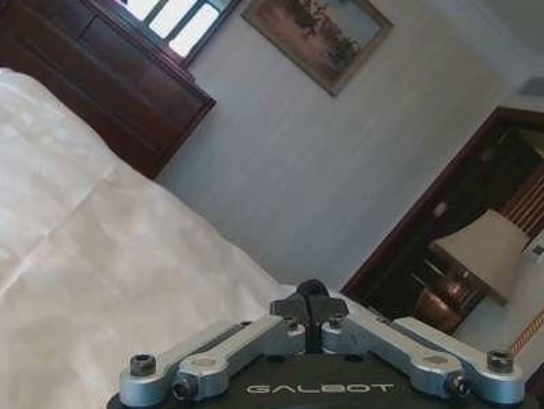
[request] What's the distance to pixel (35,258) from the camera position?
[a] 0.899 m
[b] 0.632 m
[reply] b
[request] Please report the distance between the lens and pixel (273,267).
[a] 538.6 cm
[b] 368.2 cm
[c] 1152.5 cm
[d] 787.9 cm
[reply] b
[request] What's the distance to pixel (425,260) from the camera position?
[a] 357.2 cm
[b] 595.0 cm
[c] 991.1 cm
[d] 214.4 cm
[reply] a
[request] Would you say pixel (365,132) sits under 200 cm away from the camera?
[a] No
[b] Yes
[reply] a
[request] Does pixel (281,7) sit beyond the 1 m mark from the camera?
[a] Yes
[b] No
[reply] a
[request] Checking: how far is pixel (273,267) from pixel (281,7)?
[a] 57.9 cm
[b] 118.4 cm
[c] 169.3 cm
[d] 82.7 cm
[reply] c
